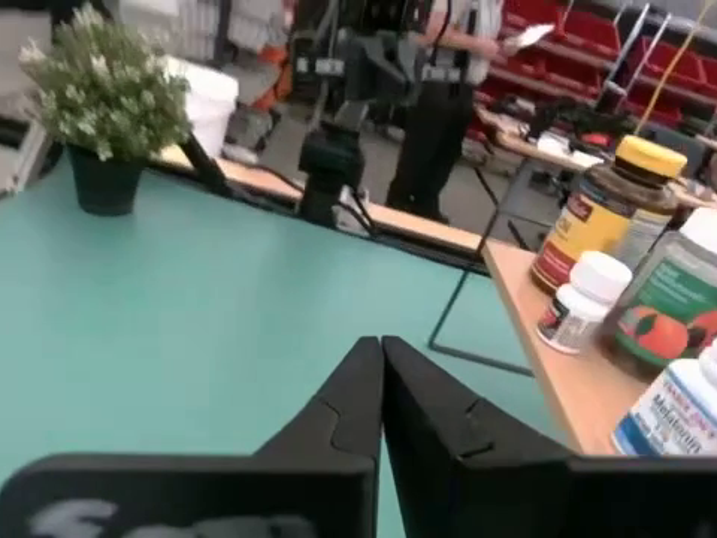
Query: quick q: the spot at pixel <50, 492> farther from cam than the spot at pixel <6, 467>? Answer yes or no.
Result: no
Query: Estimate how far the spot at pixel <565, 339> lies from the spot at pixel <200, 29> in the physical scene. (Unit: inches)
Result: approximately 98.9 in
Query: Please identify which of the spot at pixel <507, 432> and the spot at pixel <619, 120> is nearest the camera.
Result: the spot at pixel <507, 432>
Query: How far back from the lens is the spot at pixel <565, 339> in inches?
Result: approximately 13.1 in
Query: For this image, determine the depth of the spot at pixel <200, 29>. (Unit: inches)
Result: approximately 91.4 in
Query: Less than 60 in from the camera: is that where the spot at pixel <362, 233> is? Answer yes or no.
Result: yes
